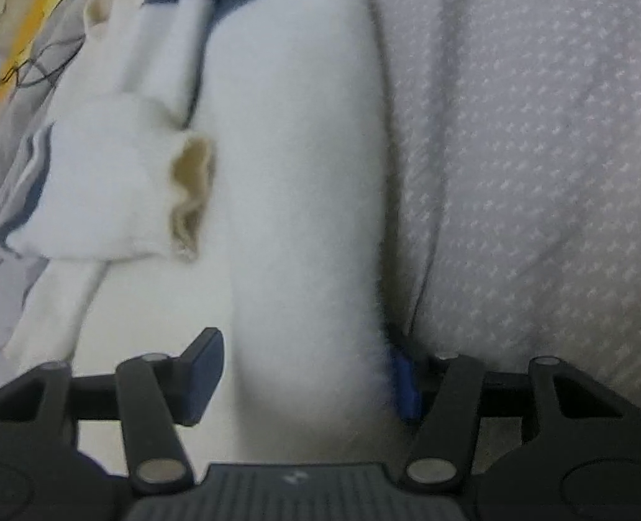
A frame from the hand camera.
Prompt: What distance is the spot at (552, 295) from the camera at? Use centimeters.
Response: Roughly 12.6cm from the viewpoint.

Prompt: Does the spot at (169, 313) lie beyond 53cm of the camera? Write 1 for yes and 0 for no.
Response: 0

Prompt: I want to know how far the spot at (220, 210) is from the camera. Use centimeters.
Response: Its depth is about 22.4cm.

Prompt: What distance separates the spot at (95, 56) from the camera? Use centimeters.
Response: Around 49.9cm.

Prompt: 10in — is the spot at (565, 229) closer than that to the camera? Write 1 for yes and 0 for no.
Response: 1

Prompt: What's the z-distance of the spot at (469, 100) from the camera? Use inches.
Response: Roughly 6.1in from the viewpoint.

